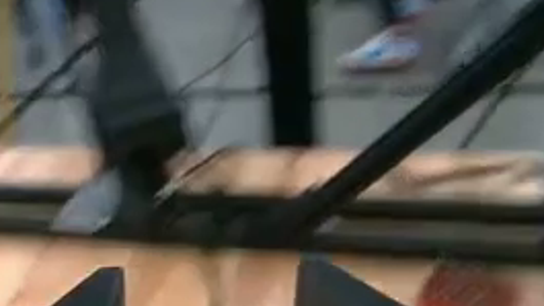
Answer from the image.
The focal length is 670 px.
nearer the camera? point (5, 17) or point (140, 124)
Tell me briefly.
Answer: point (140, 124)
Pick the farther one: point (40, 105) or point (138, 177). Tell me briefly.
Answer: Looks like point (40, 105).
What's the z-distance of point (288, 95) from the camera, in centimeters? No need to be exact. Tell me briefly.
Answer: Point (288, 95) sits about 101 centimetres away.
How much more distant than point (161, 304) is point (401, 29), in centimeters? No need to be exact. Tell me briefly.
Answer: By about 229 centimetres.
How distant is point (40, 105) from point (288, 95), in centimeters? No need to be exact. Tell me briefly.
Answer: They're about 203 centimetres apart.
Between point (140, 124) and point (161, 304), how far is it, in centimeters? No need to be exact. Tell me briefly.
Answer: Somewhere around 15 centimetres.
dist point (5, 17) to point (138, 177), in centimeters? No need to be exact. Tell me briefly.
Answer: It comes to 60 centimetres.
